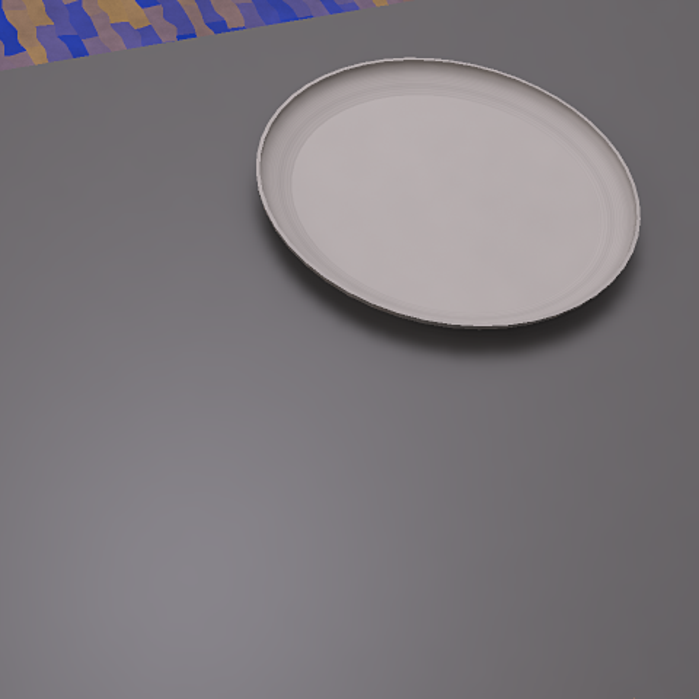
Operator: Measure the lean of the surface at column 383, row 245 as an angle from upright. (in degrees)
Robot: 90°
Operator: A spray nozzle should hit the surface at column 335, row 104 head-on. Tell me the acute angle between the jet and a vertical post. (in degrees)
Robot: 21°
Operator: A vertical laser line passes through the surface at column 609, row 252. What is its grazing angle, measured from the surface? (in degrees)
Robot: 66°
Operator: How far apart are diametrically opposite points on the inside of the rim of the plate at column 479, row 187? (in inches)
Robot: 6.9 inches
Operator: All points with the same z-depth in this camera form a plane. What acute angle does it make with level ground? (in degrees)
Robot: 40°
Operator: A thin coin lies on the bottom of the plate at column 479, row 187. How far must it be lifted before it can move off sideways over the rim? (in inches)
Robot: 0.4 inches
